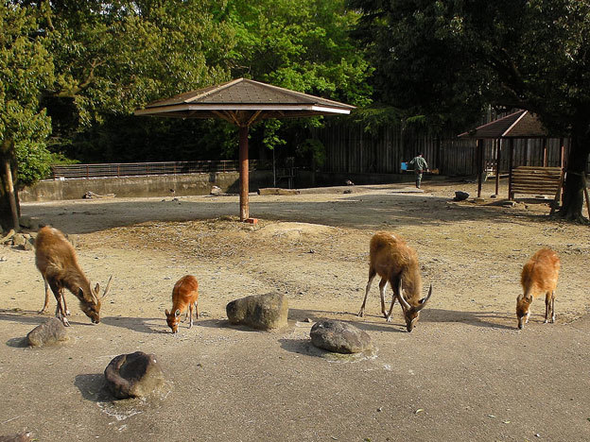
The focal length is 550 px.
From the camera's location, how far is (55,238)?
734 cm

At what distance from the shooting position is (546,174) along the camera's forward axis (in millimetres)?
18609

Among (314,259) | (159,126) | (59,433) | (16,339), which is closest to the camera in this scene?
(59,433)

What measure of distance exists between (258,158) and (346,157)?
5826 millimetres

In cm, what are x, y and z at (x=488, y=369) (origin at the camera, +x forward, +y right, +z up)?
(577, 202, -155)

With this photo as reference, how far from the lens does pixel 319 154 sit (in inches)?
1328

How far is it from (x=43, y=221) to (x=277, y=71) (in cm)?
1605

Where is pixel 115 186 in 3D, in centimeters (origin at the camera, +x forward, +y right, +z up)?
(2723, -883, 170)

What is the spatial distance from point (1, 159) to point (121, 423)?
34.3 ft

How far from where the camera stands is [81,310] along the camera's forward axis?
7117 millimetres

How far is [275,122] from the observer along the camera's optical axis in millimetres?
31141

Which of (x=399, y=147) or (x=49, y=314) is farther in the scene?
(x=399, y=147)

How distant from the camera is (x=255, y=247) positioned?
473 inches

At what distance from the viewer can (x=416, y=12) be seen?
15.1m

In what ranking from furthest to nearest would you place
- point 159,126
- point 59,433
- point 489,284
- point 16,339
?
point 159,126
point 489,284
point 16,339
point 59,433

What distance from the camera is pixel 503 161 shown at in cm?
3066

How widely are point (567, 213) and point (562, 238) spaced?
325 centimetres

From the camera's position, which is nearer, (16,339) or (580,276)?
(16,339)

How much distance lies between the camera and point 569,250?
12000 millimetres

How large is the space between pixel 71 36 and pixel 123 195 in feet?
50.4

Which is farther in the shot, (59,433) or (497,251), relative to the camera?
(497,251)

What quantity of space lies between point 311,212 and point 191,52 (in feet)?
19.5

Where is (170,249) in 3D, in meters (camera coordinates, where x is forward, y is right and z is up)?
(12.02, -2.70, -0.63)
